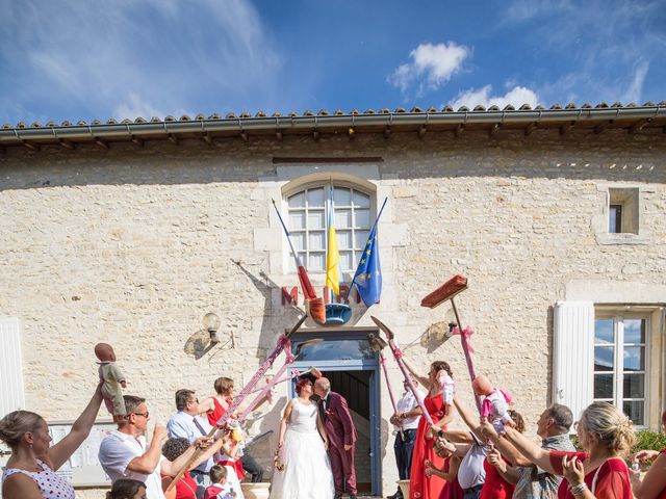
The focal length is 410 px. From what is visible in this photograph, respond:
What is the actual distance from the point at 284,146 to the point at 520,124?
3056mm

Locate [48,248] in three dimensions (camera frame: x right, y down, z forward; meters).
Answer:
(-3.75, -0.01, 5.45)

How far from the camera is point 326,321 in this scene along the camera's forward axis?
5180mm

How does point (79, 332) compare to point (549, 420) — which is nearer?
point (549, 420)

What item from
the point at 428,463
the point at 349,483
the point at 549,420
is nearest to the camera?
the point at 549,420

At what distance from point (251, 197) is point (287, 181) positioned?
527 millimetres

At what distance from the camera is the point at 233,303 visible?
5398 millimetres

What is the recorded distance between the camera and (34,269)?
17.8 feet

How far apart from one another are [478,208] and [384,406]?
286 centimetres

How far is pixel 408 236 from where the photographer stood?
5.46m

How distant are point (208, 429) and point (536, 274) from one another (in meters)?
4.31

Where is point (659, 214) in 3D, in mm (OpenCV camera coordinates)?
(4274, -457, 5418)

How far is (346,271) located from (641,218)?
3.93 metres

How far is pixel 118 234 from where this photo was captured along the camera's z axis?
546 cm

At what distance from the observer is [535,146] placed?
5.47 metres

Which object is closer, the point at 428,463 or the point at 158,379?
the point at 428,463

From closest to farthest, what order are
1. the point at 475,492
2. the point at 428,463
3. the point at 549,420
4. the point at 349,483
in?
the point at 549,420 < the point at 475,492 < the point at 428,463 < the point at 349,483

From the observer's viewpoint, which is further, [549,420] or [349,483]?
[349,483]

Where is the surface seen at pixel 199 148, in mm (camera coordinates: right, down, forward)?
(-1786, -1355, 5523)

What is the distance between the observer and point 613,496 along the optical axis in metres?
1.82

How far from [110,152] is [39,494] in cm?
472

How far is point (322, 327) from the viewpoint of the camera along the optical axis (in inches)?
213

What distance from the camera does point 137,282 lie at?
542 cm
